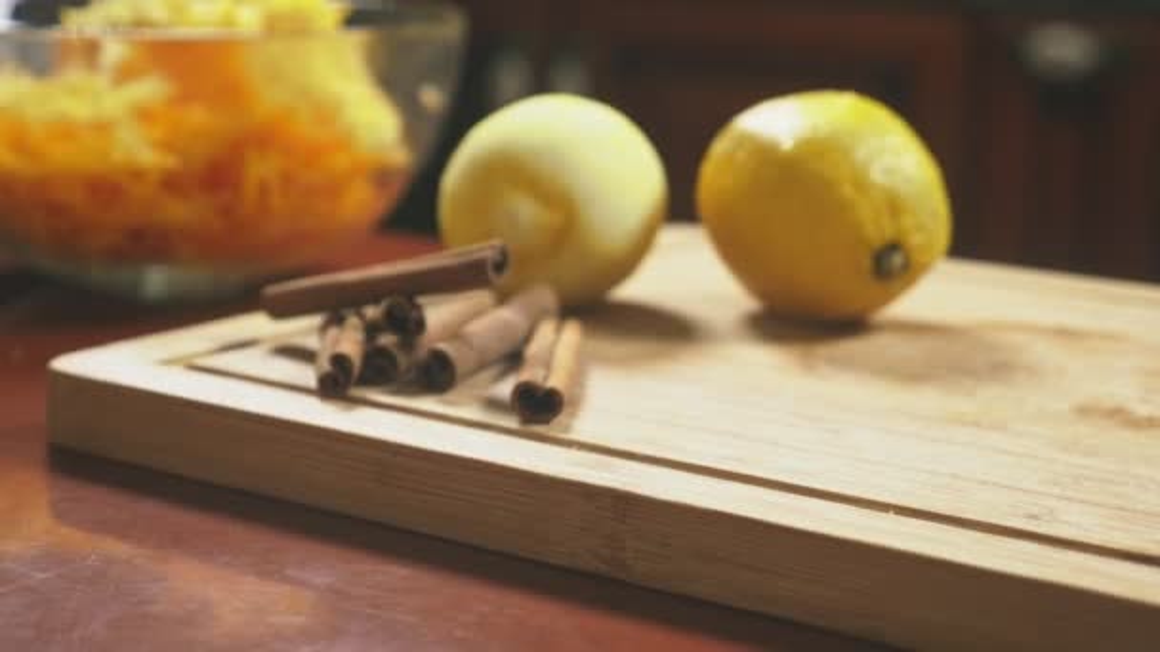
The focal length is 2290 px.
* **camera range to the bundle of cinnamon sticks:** 62.6 cm
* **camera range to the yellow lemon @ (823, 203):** 66.7 cm
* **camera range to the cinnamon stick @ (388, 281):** 63.3 cm
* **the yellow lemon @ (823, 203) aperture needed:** 6.8 cm
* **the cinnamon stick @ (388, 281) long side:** 6.9 cm
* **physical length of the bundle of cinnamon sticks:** 8.8 cm
